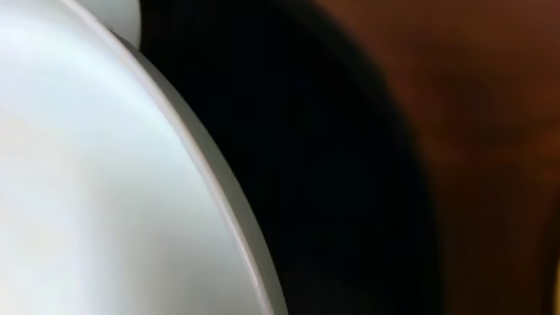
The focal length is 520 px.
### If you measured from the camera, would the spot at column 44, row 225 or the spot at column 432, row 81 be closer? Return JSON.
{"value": "spot at column 44, row 225"}

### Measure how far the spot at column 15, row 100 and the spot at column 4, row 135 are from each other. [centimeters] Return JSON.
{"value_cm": 1.0}

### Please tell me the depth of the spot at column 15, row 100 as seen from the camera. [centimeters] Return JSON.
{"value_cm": 12.5}

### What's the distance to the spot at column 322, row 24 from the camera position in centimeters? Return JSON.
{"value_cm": 27.9}

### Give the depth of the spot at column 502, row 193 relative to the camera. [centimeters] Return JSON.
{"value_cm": 26.1}

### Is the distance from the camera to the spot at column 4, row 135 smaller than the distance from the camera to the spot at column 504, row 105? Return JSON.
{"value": true}

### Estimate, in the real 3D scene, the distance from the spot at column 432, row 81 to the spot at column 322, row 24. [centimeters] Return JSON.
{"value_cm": 6.5}

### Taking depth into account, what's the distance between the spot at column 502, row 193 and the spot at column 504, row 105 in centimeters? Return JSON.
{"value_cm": 4.9}

